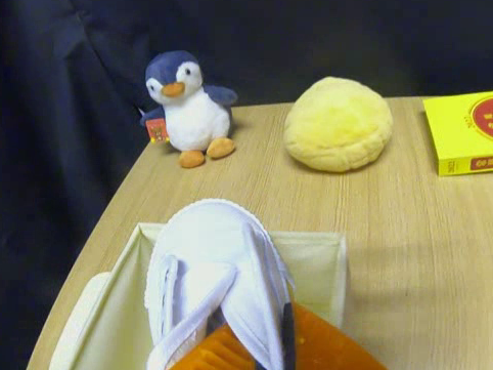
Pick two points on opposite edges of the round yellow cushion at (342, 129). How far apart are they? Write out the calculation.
Actual span ≈ 15.8 cm
Edges: (292, 104), (383, 150)
Span in the image = sqrt((383 - 292)^2 + (150 - 104)^2) = 102 px
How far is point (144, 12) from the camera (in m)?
0.76
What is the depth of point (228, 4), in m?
0.69
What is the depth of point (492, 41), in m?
0.56
